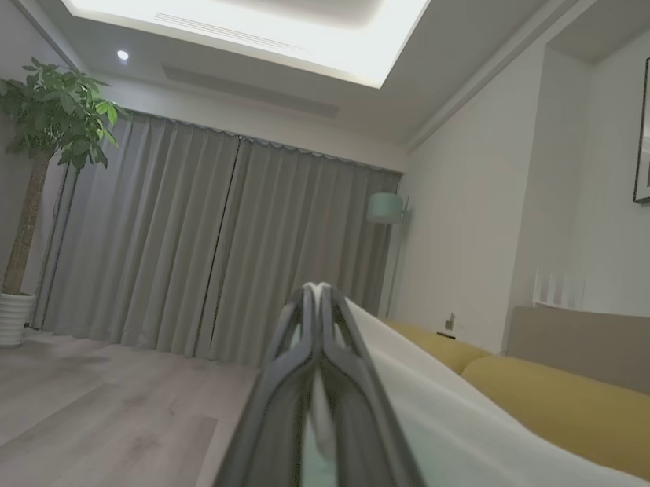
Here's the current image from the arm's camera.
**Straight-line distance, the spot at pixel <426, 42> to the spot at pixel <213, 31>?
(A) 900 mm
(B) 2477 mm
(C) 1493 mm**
C

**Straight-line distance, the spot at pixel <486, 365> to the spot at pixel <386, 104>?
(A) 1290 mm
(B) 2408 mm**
B

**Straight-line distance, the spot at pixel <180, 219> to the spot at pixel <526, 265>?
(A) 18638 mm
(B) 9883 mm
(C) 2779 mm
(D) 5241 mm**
C

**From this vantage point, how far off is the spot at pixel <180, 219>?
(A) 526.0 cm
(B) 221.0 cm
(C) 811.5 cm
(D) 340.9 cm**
D

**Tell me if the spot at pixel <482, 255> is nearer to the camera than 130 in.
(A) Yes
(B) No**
A

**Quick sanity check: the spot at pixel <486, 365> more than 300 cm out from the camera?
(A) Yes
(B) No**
B

